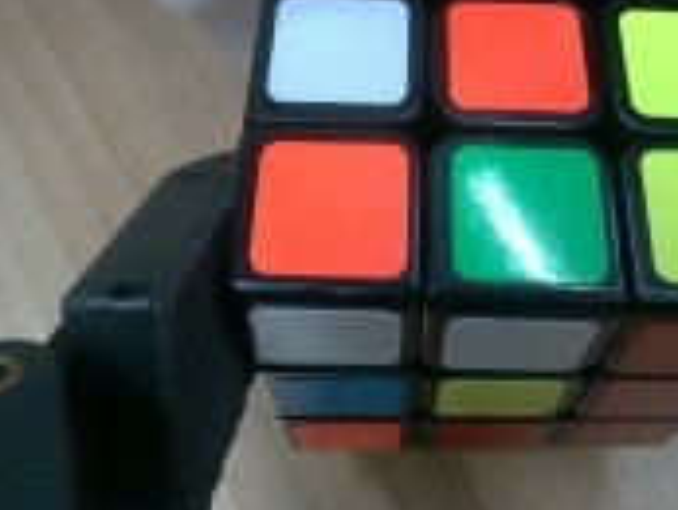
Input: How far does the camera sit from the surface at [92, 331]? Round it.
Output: It's roughly 0.06 m from the lens.
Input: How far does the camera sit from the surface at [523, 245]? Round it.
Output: It's roughly 0.07 m from the lens.
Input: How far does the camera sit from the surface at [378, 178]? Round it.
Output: It's roughly 0.07 m from the lens.
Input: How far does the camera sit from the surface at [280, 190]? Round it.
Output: It's roughly 0.07 m from the lens.
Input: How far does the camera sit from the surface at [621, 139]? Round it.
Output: It's roughly 0.08 m from the lens.
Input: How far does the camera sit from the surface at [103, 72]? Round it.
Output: It's roughly 0.18 m from the lens.
